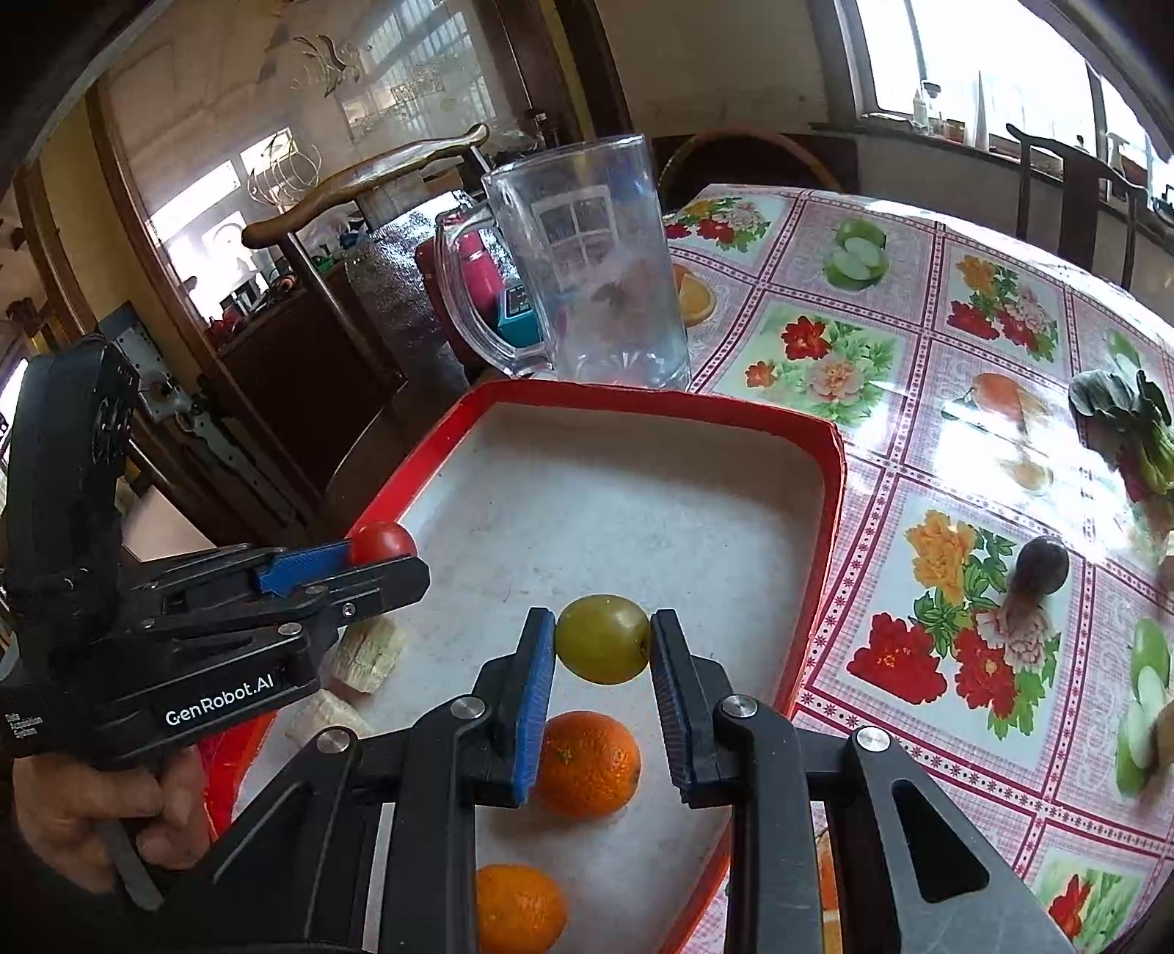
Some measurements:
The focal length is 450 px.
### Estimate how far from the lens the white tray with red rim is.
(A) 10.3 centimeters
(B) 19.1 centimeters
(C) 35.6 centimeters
(B)

